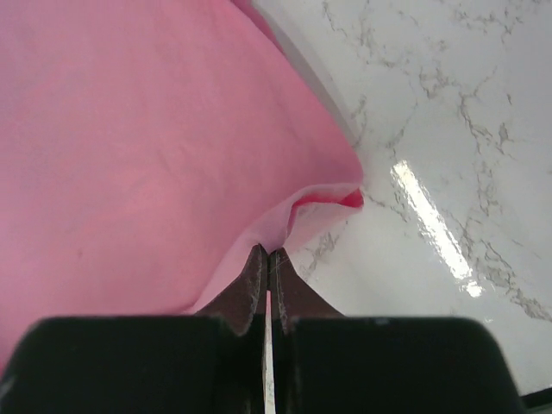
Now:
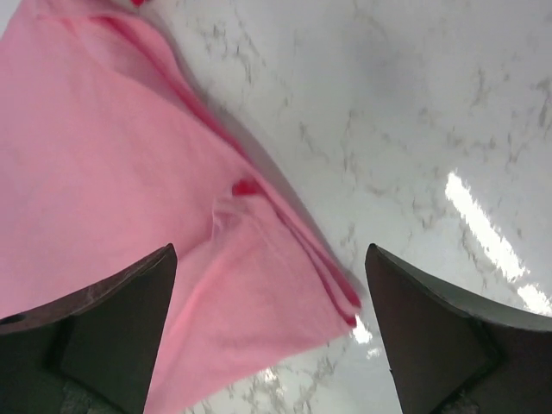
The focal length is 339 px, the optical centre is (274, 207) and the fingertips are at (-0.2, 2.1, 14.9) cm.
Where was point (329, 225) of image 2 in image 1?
[343, 98]
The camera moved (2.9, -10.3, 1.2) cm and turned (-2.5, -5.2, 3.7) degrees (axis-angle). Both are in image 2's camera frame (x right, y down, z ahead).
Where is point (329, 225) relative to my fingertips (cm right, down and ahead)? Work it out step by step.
In image 1: (343, 98)
Lens distortion: small
Without the rotation = (343, 98) rotated by (2.5, 5.2, -3.7) degrees = (369, 73)
Shift in y = 73 − 225 = -152 px
Pixels from centre = 73 − 207 = -134 px
Depth = (focal length × move down − pixels from centre × move ahead) ÷ shift = (339 × (-10.3) − (-134) × 1.2) ÷ (-152) = (-3491.7 − (-160.8)) ÷ (-152) = -3330.9 ÷ (-152) = 21.9 cm
Right of the camera = (x − centre x) × depth ÷ focal length = (329 − 274) × 21.9 ÷ 339 = 3.6 cm
Down from the camera = (y − centre y) × depth ÷ focal length = (225 − 207) × 21.9 ÷ 339 = 1.2 cm
From the fingertips = (right, down, depth) − fingertips = (3.6, 1.2, 21.9) − (-0.2, 2.1, 14.9) = (3.8, -0.9, 7.0) cm
Between the fingers? no
